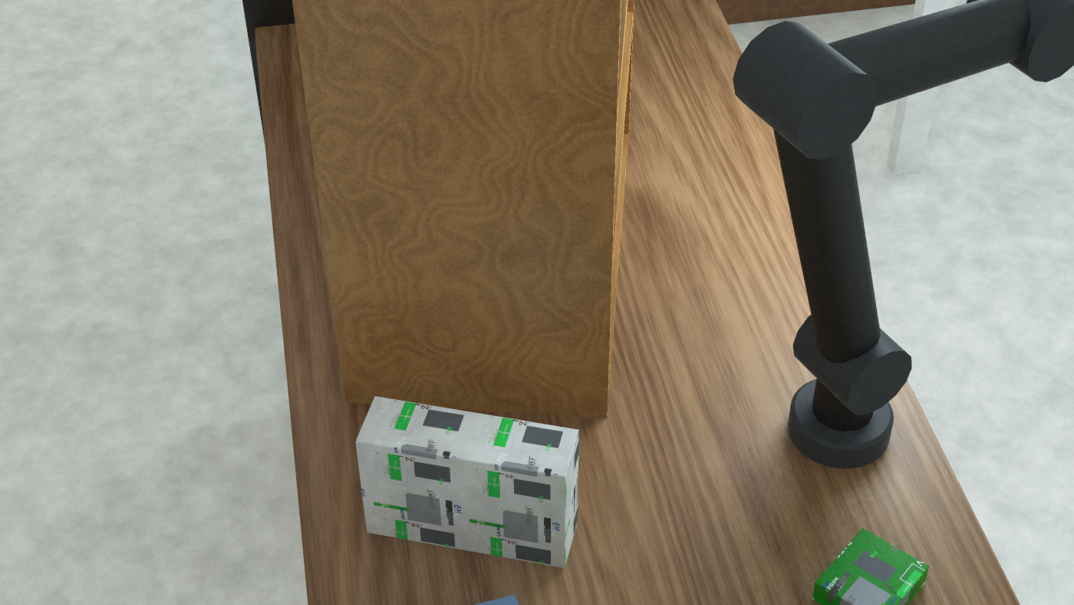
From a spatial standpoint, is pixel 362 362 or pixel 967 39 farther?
pixel 362 362

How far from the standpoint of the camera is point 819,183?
1.29m

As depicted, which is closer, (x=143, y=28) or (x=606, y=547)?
(x=606, y=547)

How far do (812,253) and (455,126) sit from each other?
33.4cm

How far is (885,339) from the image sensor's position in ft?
4.91

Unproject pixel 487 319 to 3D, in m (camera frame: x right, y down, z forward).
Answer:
(-0.049, 0.017, 1.542)

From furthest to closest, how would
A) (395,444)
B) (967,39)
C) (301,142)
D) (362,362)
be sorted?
1. (301,142)
2. (362,362)
3. (395,444)
4. (967,39)

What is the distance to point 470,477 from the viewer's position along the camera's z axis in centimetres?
142.1

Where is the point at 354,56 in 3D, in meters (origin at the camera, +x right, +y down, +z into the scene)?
(-0.157, -0.211, 1.345)

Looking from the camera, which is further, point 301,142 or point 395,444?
point 301,142

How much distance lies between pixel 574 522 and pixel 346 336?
29.8cm

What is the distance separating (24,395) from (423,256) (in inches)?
56.97

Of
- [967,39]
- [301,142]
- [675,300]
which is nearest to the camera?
[967,39]

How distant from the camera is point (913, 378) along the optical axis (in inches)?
106.66

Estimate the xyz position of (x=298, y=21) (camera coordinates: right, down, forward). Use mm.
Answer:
(-203, -238, 1326)

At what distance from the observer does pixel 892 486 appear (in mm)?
1551

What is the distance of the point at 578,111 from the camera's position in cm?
136.3

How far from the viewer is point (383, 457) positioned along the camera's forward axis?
1.43m

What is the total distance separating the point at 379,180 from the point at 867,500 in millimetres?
570

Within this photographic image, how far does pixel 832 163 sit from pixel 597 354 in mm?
373

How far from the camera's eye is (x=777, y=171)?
6.315ft

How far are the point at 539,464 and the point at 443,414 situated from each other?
109 millimetres

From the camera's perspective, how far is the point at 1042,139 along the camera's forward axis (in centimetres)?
321.1
